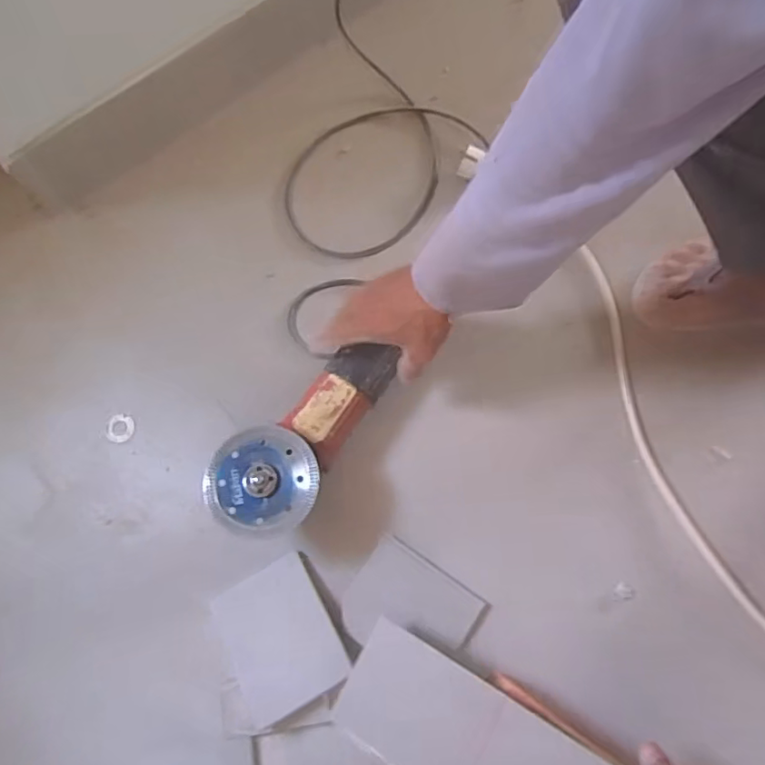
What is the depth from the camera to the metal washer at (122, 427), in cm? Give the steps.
Edges: (120, 413), (120, 444)
True size across the view ~ 3.3 cm
Apparent size = 444 - 413 = 31 px
Focal length ~ 560 px
Distance from the camera = focal length * true size / apparent size = 560 * 3.3 / 31 = 59.6 cm
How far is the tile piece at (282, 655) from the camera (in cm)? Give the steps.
Edges: (234, 585), (300, 712)
True size across the view ~ 13.4 cm
Apparent size = sqrt((300 - 234)**2 + (712 - 585)**2) = 143 px
Distance from the camera = focal length * true size / apparent size = 560 * 13.4 / 143 = 52.5 cm
